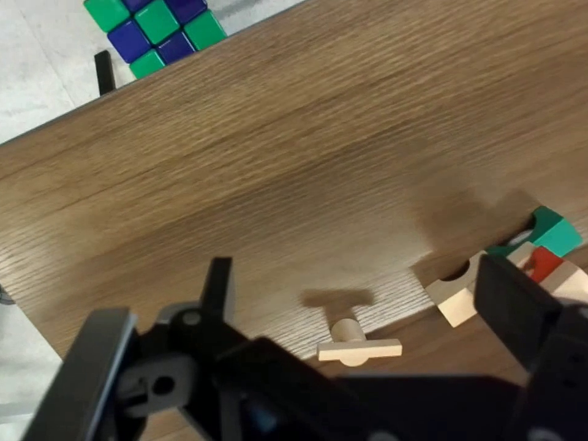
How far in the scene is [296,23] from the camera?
313mm

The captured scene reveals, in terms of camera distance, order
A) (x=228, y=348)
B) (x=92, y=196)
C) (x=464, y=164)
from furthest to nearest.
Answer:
(x=464, y=164) → (x=92, y=196) → (x=228, y=348)

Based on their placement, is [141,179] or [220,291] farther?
[141,179]

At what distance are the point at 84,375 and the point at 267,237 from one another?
11.25 inches

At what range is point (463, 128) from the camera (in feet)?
1.172

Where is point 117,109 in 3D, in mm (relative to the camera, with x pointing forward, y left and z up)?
(320, 127, 79)

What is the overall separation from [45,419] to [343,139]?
0.985 feet

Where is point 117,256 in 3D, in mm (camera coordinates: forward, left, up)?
(359, 143, -29)

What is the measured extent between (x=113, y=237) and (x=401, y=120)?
244mm

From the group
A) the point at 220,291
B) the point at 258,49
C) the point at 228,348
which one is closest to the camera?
the point at 228,348

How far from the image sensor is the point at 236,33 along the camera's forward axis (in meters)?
0.312

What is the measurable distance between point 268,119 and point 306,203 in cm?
7.5

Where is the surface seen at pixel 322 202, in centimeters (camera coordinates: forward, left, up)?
(36.6, -2.3, 1.5)

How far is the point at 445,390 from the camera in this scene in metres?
0.089

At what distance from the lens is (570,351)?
0.299ft

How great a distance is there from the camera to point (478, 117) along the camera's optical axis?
35.5cm

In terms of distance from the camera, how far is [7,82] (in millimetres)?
929

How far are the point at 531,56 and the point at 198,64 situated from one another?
246mm

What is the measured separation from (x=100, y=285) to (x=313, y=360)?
204 millimetres

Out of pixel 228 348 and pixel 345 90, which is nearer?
pixel 228 348

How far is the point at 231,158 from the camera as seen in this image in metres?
0.343

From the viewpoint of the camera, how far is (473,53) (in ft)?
1.101
